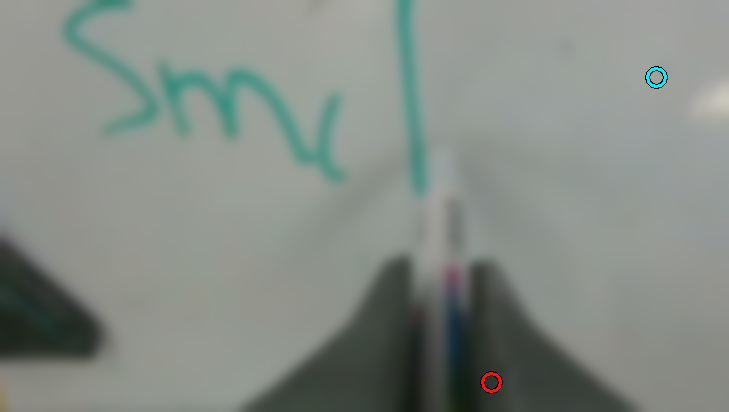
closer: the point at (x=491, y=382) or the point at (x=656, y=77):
point at (x=491, y=382)
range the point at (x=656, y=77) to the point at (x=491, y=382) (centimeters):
14.9
